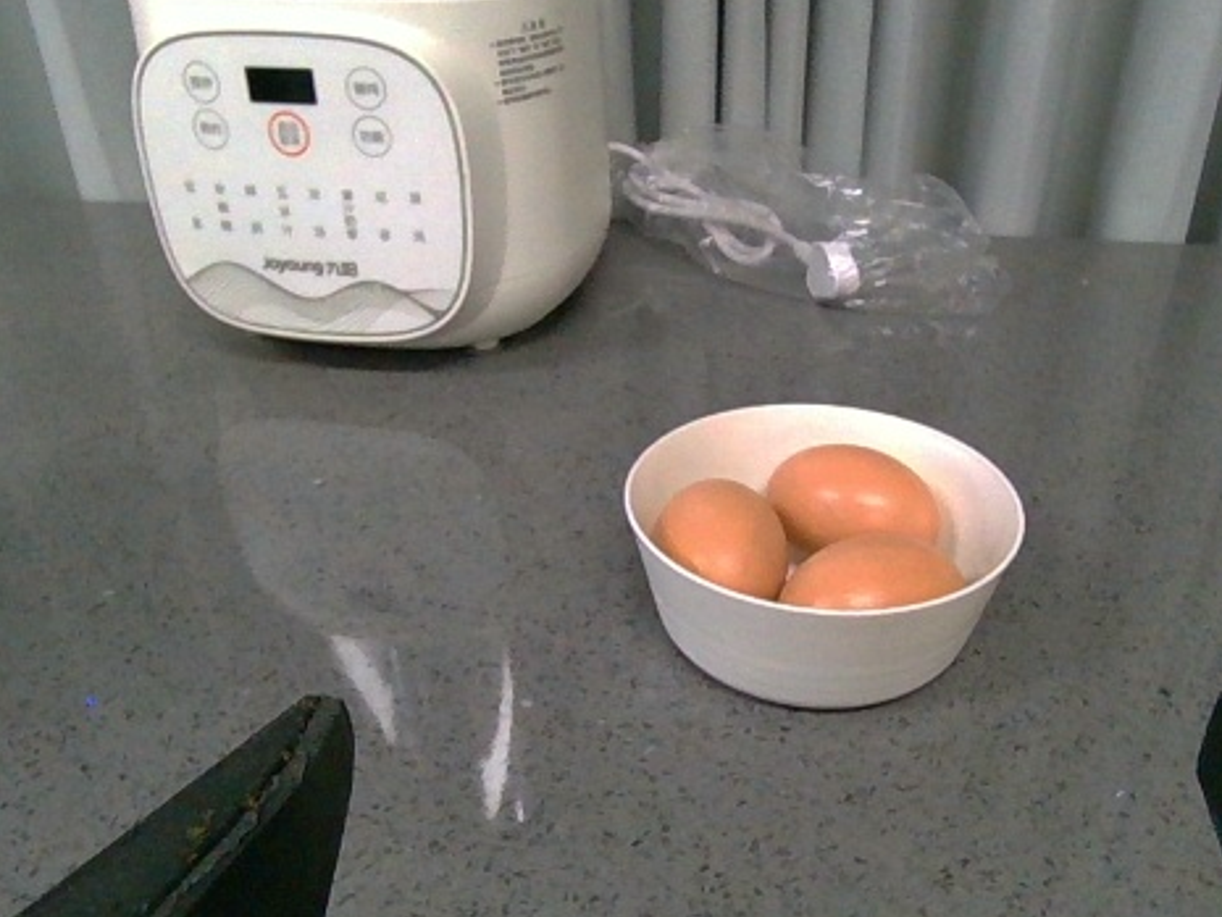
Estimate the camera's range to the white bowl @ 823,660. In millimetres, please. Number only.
278
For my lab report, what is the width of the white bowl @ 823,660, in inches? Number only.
4
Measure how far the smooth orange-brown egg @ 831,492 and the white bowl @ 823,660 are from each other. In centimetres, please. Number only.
7
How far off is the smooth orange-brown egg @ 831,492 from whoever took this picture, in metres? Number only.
0.33
